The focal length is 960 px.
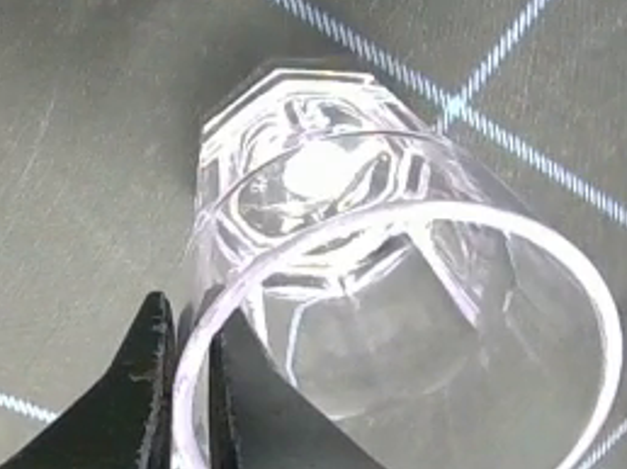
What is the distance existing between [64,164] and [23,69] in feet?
0.07

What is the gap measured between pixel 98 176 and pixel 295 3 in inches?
2.02

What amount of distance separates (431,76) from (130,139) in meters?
0.06

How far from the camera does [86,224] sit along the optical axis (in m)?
0.19

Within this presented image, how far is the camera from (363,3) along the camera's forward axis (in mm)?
184

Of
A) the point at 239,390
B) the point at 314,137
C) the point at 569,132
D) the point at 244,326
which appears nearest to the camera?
the point at 239,390

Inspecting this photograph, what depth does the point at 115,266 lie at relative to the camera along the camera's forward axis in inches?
7.84

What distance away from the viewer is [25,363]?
0.21m

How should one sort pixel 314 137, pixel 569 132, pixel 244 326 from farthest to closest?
pixel 569 132
pixel 314 137
pixel 244 326

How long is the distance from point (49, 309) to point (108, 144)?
41 mm

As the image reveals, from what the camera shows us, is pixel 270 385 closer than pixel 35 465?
No

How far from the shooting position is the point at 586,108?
0.21 m

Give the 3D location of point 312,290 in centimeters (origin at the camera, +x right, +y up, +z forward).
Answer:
(-0.1, -1.1, 19.1)

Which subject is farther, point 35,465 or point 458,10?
point 458,10

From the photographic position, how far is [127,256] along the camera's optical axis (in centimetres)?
19.9

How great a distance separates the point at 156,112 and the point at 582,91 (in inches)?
3.55

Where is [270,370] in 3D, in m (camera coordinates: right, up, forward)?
(-0.005, -0.016, 0.114)

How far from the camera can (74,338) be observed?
0.21 metres

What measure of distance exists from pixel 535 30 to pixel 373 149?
0.05 meters

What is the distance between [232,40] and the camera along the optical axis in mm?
181

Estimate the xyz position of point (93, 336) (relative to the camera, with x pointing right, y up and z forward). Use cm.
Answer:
(-4.8, -2.2, 20.7)

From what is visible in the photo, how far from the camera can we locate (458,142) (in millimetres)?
204

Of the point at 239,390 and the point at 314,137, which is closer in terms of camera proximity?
the point at 239,390
